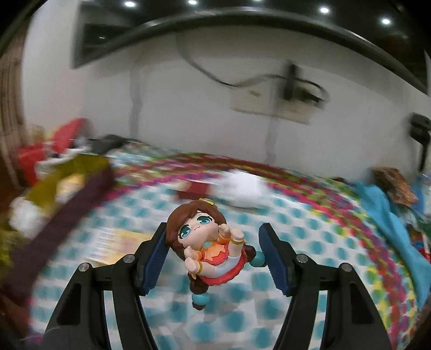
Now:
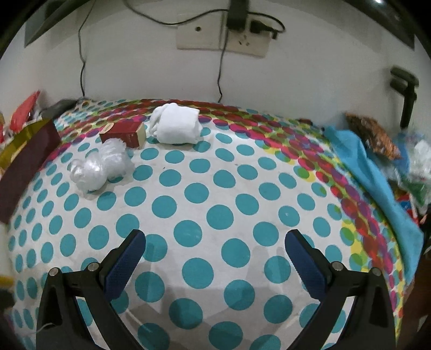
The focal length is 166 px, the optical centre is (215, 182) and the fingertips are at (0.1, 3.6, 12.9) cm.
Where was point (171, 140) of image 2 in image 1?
[240, 204]
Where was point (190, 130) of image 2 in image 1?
[257, 198]
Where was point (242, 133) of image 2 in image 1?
[292, 196]
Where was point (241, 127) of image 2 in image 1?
[291, 191]
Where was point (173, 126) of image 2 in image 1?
[242, 194]
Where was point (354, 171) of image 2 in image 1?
[378, 223]
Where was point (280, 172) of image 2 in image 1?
[322, 231]
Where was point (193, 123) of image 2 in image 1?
[258, 192]
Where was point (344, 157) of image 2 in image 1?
[370, 210]
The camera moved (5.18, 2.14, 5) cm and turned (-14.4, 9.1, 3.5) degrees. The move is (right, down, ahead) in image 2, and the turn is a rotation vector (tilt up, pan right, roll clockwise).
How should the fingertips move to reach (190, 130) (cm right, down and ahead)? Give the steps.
Same point in image 1: (257, 198)
Lens distortion: small
Without the rotation = (257, 198) rotated by (14.4, -9.1, -3.5) degrees = (230, 154)
Shift in x = 230 - 190 = 40 px
Pixels from centre = 230 - 215 = 15 px
Depth = (focal length · move right - pixels from centre · move ahead) / shift = (166 · 5.18 - 15 · 5) / 40 = (859.88 - 75) / 40 = 784.88 / 40 = 19.6 cm
Right of the camera ≈ -3.0 cm
Down from the camera ≈ -6.5 cm
From the fingertips = (right, down, depth) - fingertips = (-3.0, -6.5, 19.6) - (0.1, 3.6, 12.9) = (-3.1, -10.1, 6.7) cm
Between the fingers? no
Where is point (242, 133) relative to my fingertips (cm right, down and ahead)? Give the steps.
Same point in image 1: (292, 196)
Lens distortion: too large to triangulate
Depth ≈ 24.6 cm
Right of the camera ≈ 4.2 cm
Down from the camera ≈ -7.7 cm
From the fingertips = (right, down, depth) - fingertips = (4.2, -7.7, 24.6) - (0.1, 3.6, 12.9) = (4.1, -11.3, 11.7) cm
Between the fingers? no
